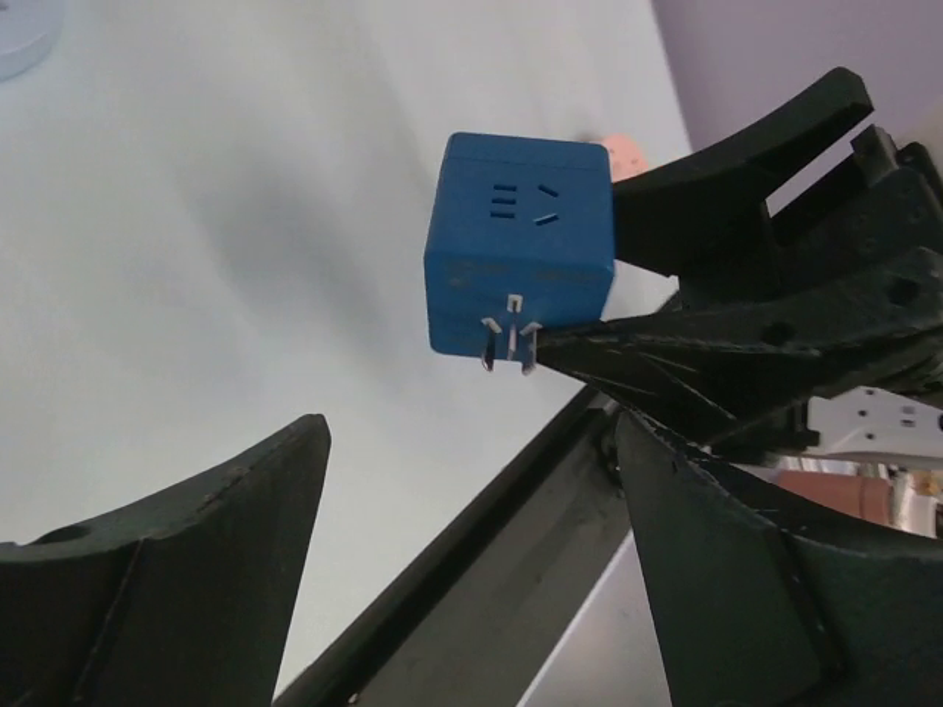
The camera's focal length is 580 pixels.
To reach the plug near (519, 261), the hand has to go right.
In this image, the round pale blue socket sits on the gripper's left.
Depth-wise, along the approach, the round pale blue socket lies in front of the fingers by 166 mm.
The forward distance from the fingertips along the gripper's pointing direction to the plug near (519, 261) is 56 mm.
